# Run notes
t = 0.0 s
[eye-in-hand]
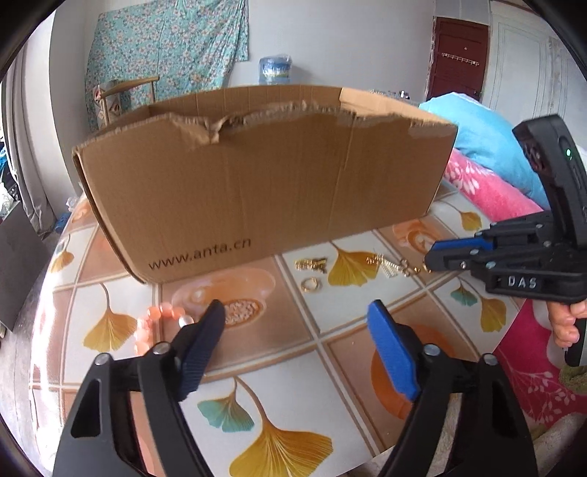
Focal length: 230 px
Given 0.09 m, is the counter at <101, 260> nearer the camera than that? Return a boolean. False
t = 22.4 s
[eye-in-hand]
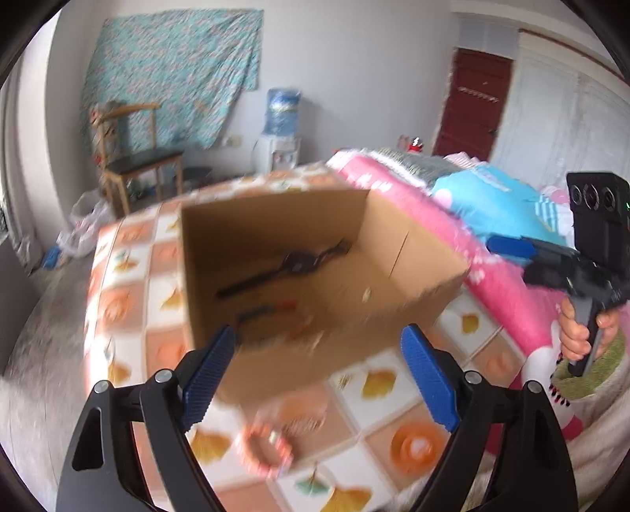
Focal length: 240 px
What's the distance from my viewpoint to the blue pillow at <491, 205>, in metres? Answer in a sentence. The estimated depth of the blue pillow at <491, 205> from the camera is 0.430 m.
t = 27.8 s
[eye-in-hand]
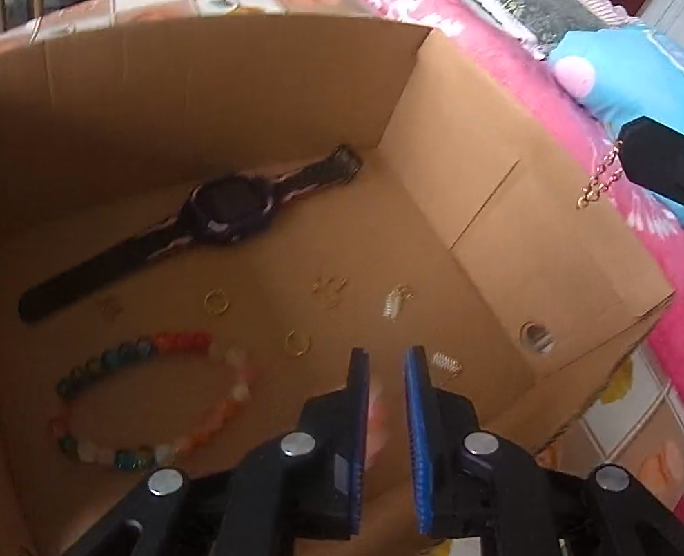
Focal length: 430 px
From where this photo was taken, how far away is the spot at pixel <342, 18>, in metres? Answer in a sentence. Measured from the camera, the spot at pixel <342, 18> is 0.193 m away.
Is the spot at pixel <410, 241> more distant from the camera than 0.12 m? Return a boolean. True
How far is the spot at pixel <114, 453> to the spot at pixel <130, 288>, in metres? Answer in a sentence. Between the spot at pixel <114, 453> and the spot at pixel <130, 288>, the distance is 0.084 m.
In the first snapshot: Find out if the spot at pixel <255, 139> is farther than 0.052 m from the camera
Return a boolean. True
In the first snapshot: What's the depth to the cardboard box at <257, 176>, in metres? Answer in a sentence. From where the picture was taken, the cardboard box at <257, 176> is about 0.119 m away.
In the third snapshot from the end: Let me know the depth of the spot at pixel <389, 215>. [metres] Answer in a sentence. From the look of it, the spot at pixel <389, 215> is 0.196 m from the camera.
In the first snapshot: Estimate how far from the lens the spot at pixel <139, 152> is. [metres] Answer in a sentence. The picture puts the spot at pixel <139, 152> at a depth of 0.080 m.
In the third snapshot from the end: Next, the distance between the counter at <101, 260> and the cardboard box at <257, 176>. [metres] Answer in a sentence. The distance separating the counter at <101, 260> and the cardboard box at <257, 176> is roughly 0.175 m.
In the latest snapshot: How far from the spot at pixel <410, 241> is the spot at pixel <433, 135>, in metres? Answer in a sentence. The straight-line distance between the spot at pixel <433, 135> and the spot at pixel <410, 241> is 0.070 m.
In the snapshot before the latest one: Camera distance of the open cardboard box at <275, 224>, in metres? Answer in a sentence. The z-distance from the camera to the open cardboard box at <275, 224> is 0.333 m.
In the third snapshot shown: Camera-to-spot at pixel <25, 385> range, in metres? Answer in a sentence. The estimated depth of the spot at pixel <25, 385> from the camera is 0.157 m.
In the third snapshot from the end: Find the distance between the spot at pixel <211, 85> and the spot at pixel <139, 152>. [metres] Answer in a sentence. Going straight from the spot at pixel <211, 85> to the spot at pixel <139, 152> covers 1.750 m.
